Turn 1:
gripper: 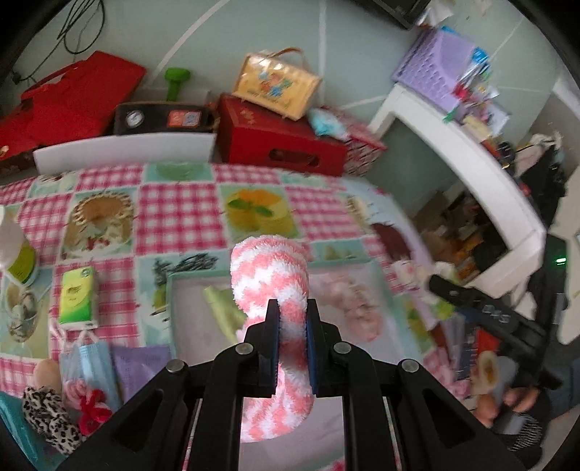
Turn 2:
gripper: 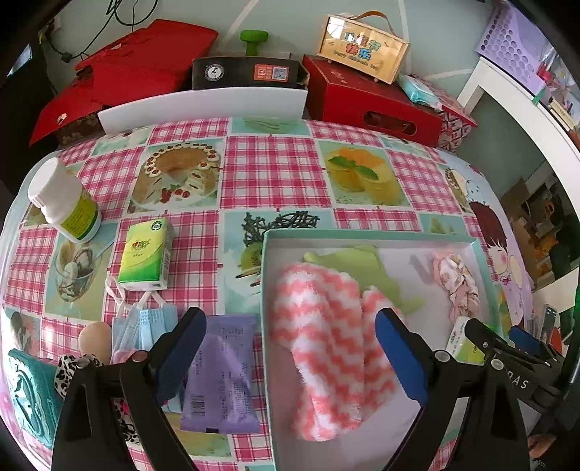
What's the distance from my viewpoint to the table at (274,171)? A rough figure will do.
About 26 cm
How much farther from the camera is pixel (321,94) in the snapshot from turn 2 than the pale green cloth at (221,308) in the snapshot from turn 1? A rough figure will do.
15 cm
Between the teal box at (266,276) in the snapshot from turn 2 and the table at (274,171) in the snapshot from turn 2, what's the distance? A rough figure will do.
About 14 cm
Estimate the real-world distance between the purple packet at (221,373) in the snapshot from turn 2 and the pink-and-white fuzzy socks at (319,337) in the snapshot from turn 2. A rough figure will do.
About 8 cm
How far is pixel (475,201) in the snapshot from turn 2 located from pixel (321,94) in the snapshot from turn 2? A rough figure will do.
About 37 cm
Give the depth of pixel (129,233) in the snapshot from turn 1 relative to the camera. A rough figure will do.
About 23 cm
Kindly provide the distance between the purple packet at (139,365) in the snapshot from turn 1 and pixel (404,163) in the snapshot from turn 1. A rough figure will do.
About 133 cm
